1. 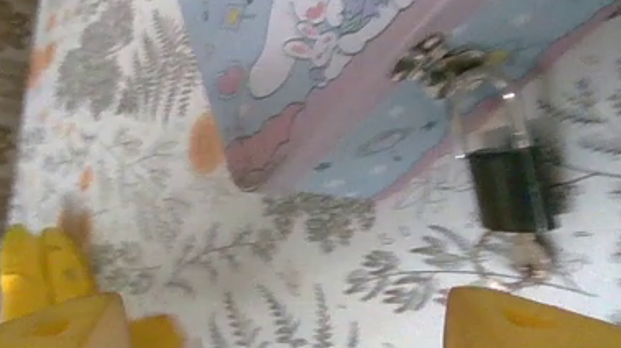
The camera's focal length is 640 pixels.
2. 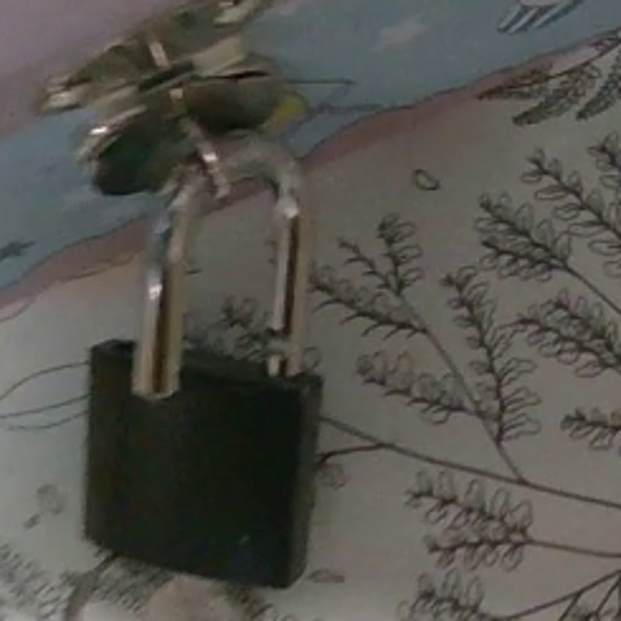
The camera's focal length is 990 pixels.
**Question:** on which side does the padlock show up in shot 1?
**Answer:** right

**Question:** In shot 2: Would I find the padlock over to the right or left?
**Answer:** left

